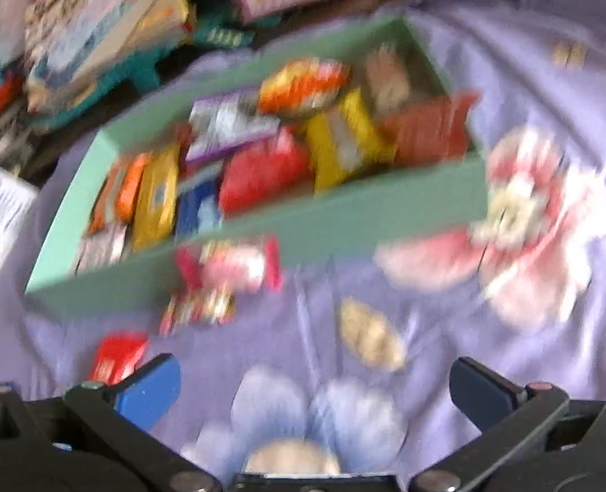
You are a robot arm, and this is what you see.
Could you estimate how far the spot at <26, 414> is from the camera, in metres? 0.065
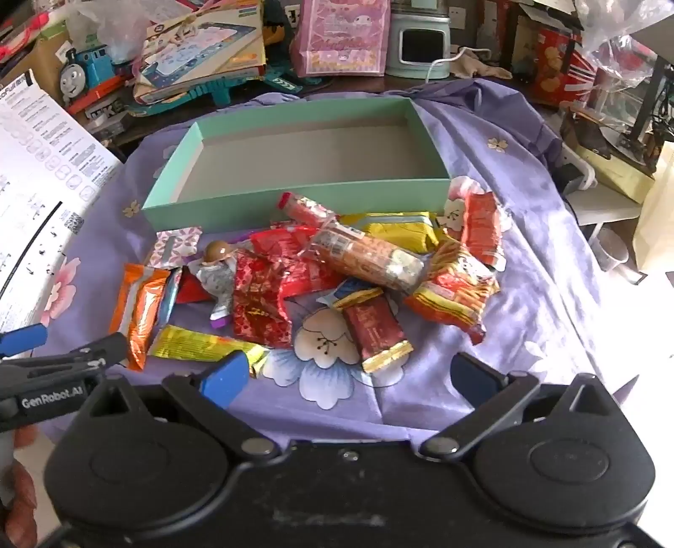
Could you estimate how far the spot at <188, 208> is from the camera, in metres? 0.330
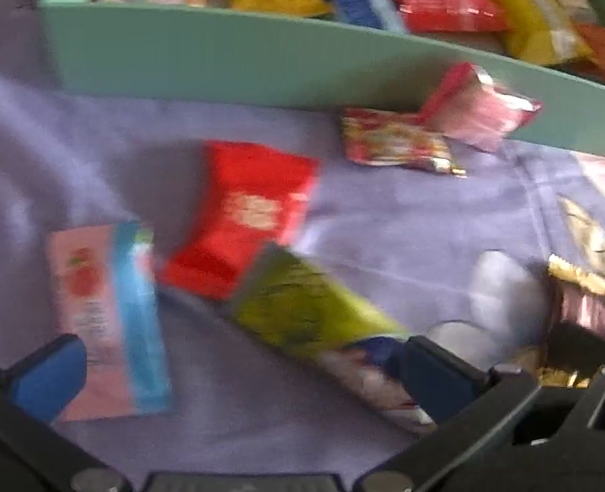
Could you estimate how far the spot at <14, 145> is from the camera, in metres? 0.190
